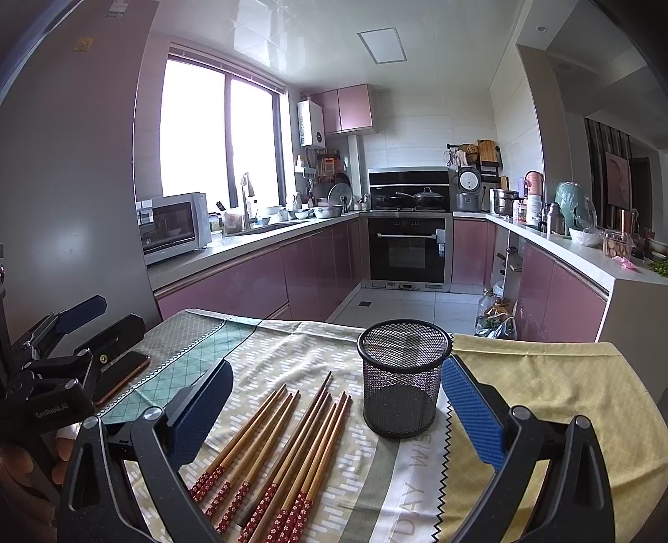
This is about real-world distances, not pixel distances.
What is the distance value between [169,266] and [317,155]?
2.356 meters

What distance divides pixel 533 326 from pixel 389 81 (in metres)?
2.671

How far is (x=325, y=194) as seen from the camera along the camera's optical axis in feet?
8.799

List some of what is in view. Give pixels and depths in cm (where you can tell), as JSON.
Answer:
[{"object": "patterned cloth", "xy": [375, 493], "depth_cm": 16.8}, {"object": "upright black mesh cup", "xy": [403, 378]}]

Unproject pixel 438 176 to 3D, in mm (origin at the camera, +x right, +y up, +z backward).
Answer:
(1083, 1193, -2367)

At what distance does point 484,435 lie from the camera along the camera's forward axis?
0.067 meters

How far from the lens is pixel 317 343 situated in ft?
1.355

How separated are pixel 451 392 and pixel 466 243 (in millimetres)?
2384

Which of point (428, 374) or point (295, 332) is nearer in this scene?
point (428, 374)

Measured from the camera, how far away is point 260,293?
113.2 centimetres

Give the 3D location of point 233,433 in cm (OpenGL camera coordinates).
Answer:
(-11.4, -16.1, -23.9)

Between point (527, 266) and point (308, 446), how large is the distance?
1316mm

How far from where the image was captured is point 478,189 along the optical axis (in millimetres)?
2206

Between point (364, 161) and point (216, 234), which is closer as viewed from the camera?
point (216, 234)

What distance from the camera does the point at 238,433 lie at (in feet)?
0.773

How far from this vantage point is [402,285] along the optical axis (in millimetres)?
2513

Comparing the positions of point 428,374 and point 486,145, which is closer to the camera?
point 428,374

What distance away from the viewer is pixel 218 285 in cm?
88.3
